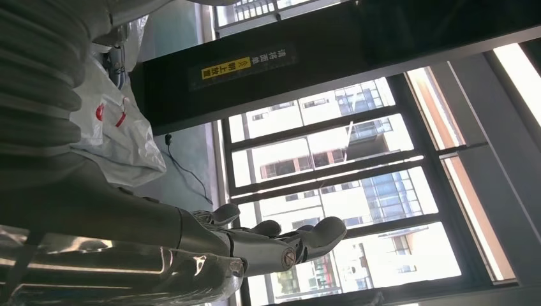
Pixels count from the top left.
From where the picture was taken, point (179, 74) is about 495mm away.
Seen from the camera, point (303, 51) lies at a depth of 458mm.
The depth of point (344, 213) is 2905mm.
